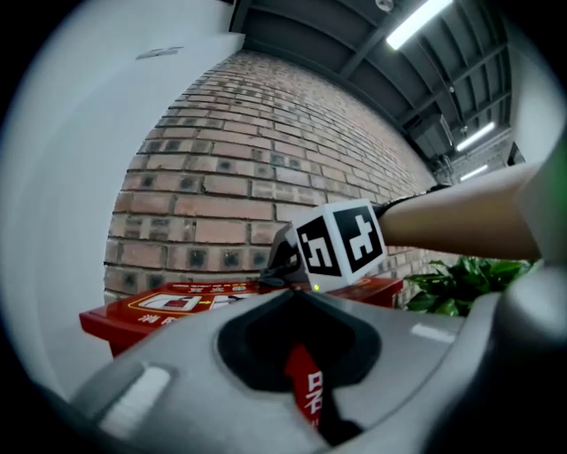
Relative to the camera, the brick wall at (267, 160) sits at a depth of 15 in.
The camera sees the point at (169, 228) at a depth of 9 in.
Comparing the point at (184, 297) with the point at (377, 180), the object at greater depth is the point at (377, 180).
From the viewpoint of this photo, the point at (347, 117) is 31 in away.
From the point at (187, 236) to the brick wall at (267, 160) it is 12 in.
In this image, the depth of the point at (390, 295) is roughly 6 in.
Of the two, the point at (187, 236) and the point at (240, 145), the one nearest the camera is the point at (187, 236).
